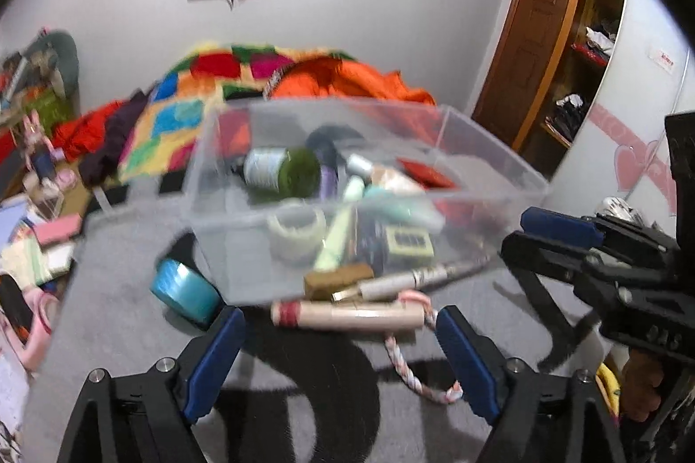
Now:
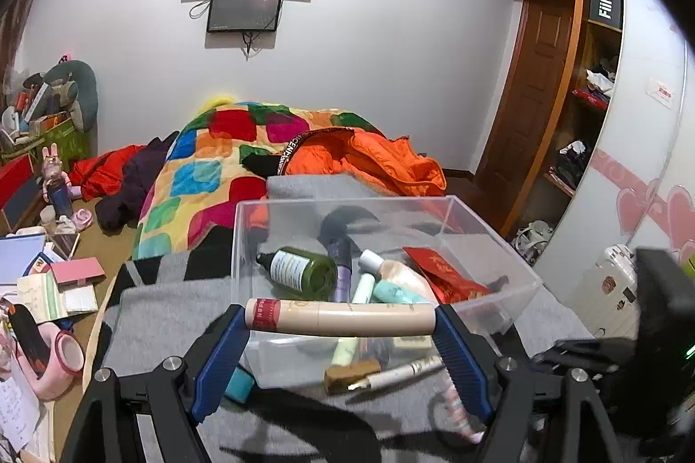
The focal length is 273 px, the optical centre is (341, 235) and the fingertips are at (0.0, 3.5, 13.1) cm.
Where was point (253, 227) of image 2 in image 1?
[229, 139]
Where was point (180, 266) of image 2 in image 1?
[151, 188]
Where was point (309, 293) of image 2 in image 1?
[288, 193]
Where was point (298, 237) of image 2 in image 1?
[278, 145]
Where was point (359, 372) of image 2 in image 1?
[348, 278]
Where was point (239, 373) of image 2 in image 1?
[198, 281]
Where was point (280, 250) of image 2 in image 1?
[255, 148]
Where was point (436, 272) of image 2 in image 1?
[433, 181]
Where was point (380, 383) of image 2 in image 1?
[374, 291]
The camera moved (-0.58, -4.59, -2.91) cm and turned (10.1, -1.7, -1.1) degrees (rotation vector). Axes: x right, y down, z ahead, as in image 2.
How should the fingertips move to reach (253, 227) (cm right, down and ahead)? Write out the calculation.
Match in image 1: (229, 139)
Lens distortion: too large to triangulate
Estimated depth ≈ 26.7 cm
Right of the camera ≈ -9.0 cm
Down from the camera ≈ -0.9 cm
Offset = (right, down, depth) - fingertips = (-9.0, -0.9, 26.7) - (0.0, 3.5, 13.1) = (-9.0, -4.4, 13.6) cm
Is that point where the fingertips would close? no
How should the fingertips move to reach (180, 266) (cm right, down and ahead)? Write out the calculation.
Match in image 1: (151, 188)
Lens distortion: too large to triangulate
Estimated depth ≈ 26.5 cm
Right of the camera ≈ -18.0 cm
Down from the camera ≈ 3.4 cm
Offset = (right, down, depth) - fingertips = (-18.0, 3.4, 26.5) - (0.0, 3.5, 13.1) = (-18.0, -0.1, 13.4) cm
Is that point where the fingertips would close? no
